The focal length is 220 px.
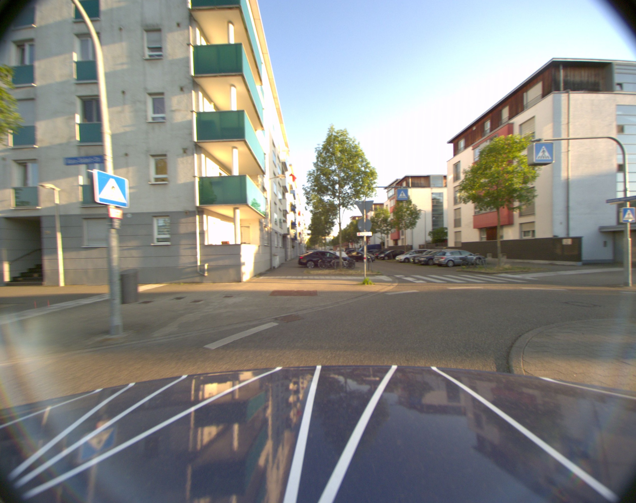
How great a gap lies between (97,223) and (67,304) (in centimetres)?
494

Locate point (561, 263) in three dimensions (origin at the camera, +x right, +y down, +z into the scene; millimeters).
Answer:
(17309, 706, 15984)

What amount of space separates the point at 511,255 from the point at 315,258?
1756 centimetres

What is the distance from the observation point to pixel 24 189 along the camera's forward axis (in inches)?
408

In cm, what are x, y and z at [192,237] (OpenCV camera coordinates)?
(-581, -75, 1021)

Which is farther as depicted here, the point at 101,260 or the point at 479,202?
the point at 479,202

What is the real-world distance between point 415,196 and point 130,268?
1665 inches

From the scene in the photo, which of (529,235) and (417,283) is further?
(529,235)

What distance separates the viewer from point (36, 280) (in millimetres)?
10988

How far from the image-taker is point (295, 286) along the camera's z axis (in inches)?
395

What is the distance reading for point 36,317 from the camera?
5.87 meters

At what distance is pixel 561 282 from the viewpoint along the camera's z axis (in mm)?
11031

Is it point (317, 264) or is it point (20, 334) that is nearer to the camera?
point (20, 334)

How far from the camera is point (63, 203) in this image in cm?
1033

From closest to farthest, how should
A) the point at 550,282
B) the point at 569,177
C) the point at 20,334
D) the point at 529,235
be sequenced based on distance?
the point at 20,334
the point at 550,282
the point at 569,177
the point at 529,235

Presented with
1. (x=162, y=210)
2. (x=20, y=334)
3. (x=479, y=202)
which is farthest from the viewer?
(x=479, y=202)

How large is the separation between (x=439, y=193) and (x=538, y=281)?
35.6 metres

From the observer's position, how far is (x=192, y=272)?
1026 centimetres

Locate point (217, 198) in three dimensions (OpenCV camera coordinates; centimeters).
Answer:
(-441, -239, 966)

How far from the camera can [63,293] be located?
926 cm

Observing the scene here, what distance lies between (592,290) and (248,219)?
1649 centimetres

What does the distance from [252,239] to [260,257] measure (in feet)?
4.03

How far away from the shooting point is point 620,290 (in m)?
9.08
